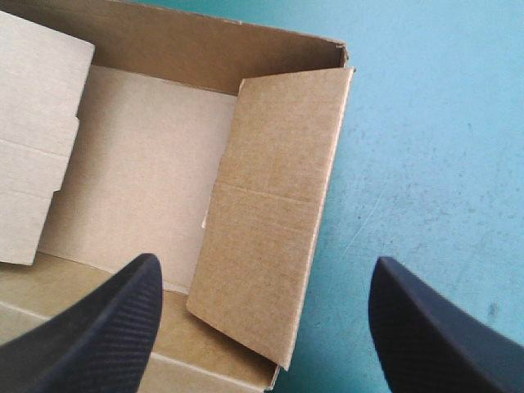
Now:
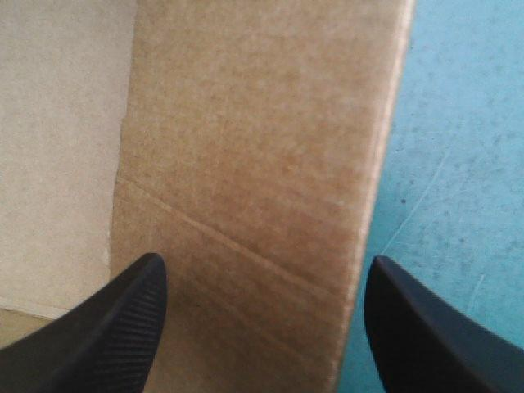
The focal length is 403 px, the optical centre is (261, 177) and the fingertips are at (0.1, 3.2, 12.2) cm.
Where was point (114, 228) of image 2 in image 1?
[211, 208]
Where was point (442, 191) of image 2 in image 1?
[380, 213]
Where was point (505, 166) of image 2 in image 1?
[413, 200]
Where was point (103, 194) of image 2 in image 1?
[205, 195]
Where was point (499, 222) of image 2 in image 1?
[412, 231]
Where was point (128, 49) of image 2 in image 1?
[228, 124]
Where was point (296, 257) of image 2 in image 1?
[302, 194]
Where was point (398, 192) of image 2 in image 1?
[356, 212]
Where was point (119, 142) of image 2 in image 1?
[218, 166]
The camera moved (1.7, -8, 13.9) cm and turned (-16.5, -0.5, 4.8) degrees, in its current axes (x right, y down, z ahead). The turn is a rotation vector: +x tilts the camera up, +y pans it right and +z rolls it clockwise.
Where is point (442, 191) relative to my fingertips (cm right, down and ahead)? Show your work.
Match in image 1: (380, 213)
Lens distortion: small
With the camera's turn undone = (380, 213) rotated by (16.5, 0.5, -4.8) degrees = (384, 85)
Disparity in y = 85 − 191 = -106 px
Pixels from centre = 85 − 177 = -92 px
Depth = (focal length × move down − pixels from centre × move ahead) ÷ disparity = (403 × (-8) − (-92) × 13.9) ÷ (-106) = (-3224 − (-1278.8)) ÷ (-106) = -1945.2 ÷ (-106) = 18.4 cm
Right of the camera = (x − centre x) × depth ÷ focal length = (442 − 261) × 18.4 ÷ 403 = 8.3 cm
Down from the camera = (y − centre y) × depth ÷ focal length = (191 − 177) × 18.4 ÷ 403 = 0.6 cm
From the fingertips = (right, down, depth) − fingertips = (8.3, 0.6, 18.4) − (0.1, 3.2, 12.2) = (8.2, -2.6, 6.2) cm
Between the fingers? no
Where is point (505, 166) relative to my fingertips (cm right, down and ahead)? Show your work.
Match in image 1: (413, 200)
Lens distortion: small
With the camera's turn undone = (413, 200) rotated by (16.5, 0.5, -4.8) degrees = (418, 69)
Disparity in y = 69 − 166 = -97 px
Pixels from centre = 69 − 177 = -108 px
Depth = (focal length × move down − pixels from centre × move ahead) ÷ disparity = (403 × (-8) − (-108) × 13.9) ÷ (-97) = (-3224 − (-1501.2)) ÷ (-97) = -1722.8 ÷ (-97) = 17.8 cm
Right of the camera = (x − centre x) × depth ÷ focal length = (505 − 261) × 17.8 ÷ 403 = 10.8 cm
Down from the camera = (y − centre y) × depth ÷ focal length = (166 − 177) × 17.8 ÷ 403 = -0.5 cm
From the fingertips = (right, down, depth) − fingertips = (10.8, -0.5, 17.8) − (0.1, 3.2, 12.2) = (10.7, -3.7, 5.6) cm
Between the fingers? no
